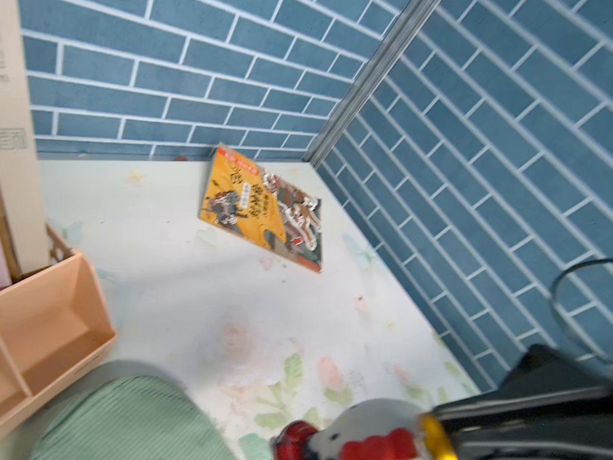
- Tell me the distance from the viewpoint to the spot at pixel column 447, row 137. (in mm)
- 693mm
- How far does the spot at pixel column 205, row 0 lie from the point of view of this shot? (in mm)
- 427mm
- Length of the straight line joining the spot at pixel column 592, row 81 and the spot at pixel column 73, row 309? (in mm)
- 729mm
- Any idea how far the spot at pixel column 592, row 378 is from the spot at pixel column 35, row 39? (in mm)
- 508mm
- What distance is the spot at pixel column 592, row 81 from the camera at? (in mm)
- 584mm
- Please compare the spot at pixel column 606, row 61 and the spot at pixel column 35, row 39 and say which is nearer to the camera.
- the spot at pixel column 35, row 39
- Report the point-to-point distance between the spot at pixel column 606, row 61 and the spot at pixel column 447, row 137. (in mm)
- 200mm
